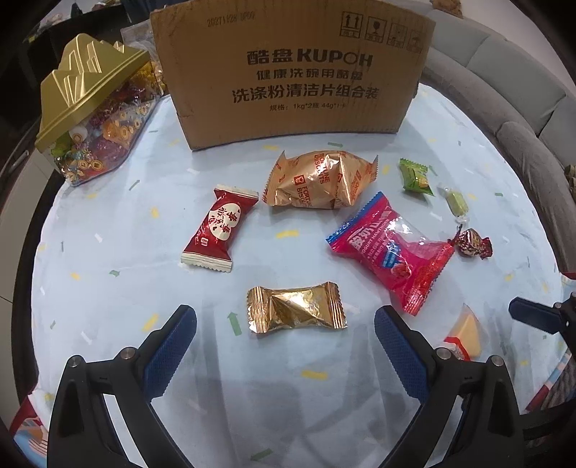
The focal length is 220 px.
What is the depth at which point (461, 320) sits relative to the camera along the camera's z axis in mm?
116

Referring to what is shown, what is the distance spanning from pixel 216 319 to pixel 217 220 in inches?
2.49

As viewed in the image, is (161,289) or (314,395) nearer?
(314,395)

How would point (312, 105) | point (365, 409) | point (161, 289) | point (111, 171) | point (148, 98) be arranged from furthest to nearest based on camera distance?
point (148, 98), point (111, 171), point (312, 105), point (161, 289), point (365, 409)

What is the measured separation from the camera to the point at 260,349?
120 millimetres

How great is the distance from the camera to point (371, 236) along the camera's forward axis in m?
0.126

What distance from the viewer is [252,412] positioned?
0.334ft

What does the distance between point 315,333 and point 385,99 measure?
0.215 metres

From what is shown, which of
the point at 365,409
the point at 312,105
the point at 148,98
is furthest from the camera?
the point at 148,98

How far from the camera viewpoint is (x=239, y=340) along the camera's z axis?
12.2 centimetres

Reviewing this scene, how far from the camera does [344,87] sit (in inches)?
6.05

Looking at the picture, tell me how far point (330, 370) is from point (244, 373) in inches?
2.00

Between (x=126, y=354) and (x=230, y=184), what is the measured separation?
0.480 ft

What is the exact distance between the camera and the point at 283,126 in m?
0.189

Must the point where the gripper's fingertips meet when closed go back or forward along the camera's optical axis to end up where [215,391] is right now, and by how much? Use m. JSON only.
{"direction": "back", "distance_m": 0.024}

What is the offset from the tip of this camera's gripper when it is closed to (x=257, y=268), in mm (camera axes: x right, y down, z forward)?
(-18, -19, 12)

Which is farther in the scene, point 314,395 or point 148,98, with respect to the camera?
point 148,98

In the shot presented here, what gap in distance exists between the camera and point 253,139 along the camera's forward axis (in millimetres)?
201

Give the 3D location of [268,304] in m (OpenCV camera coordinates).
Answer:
(-0.009, 0.034, 0.123)

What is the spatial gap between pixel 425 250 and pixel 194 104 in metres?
0.204

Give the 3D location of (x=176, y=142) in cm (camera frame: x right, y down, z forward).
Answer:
(-12.0, -11.4, 20.6)

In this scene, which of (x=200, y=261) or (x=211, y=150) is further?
(x=211, y=150)

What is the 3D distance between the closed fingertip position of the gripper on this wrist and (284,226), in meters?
0.054

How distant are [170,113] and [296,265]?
276 millimetres

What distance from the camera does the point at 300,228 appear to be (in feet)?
0.509

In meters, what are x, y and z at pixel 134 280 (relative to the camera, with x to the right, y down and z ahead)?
(-0.113, 0.027, 0.137)

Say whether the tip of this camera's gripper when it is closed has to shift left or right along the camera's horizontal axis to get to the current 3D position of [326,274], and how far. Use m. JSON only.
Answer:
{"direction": "right", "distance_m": 0.027}
